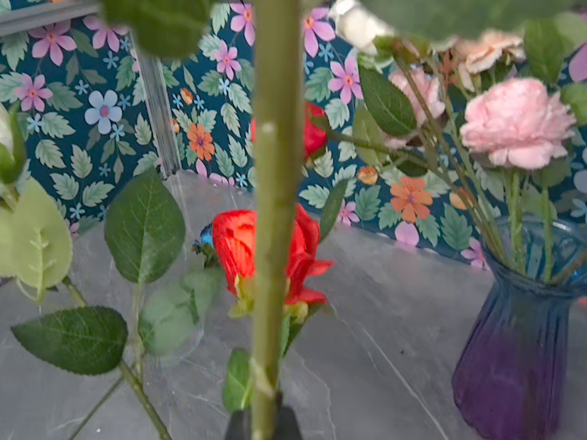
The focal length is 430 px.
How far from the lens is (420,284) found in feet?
2.260

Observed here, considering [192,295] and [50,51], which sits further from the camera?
[50,51]

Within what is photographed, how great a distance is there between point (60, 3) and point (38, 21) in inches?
2.22

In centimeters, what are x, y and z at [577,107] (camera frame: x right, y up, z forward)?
(22.6, 8.6, 36.0)

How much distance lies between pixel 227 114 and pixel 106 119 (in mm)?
273

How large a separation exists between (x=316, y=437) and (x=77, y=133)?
0.713 meters

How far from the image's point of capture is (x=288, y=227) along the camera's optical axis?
0.221ft

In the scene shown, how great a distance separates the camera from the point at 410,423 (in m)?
0.519

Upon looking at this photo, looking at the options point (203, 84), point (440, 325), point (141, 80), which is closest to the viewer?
point (440, 325)

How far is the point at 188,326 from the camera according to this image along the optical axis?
0.736 ft

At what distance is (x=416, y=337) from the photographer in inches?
24.06

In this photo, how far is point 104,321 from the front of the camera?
8.44 inches

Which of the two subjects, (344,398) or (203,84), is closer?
(344,398)

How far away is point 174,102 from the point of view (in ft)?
3.158

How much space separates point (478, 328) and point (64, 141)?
795 millimetres

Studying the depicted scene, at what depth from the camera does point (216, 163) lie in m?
0.978

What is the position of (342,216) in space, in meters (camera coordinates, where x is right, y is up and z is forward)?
(0.091, 0.010, 0.842)

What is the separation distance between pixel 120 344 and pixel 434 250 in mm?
629

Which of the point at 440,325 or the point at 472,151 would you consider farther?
the point at 440,325

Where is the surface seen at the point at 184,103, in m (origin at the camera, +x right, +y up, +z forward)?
(-0.248, 0.252, 0.942)

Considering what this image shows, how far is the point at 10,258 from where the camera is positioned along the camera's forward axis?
21.4cm

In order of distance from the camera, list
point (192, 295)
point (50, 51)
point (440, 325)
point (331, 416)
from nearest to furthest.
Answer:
1. point (192, 295)
2. point (331, 416)
3. point (440, 325)
4. point (50, 51)

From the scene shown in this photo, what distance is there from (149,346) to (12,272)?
81 millimetres
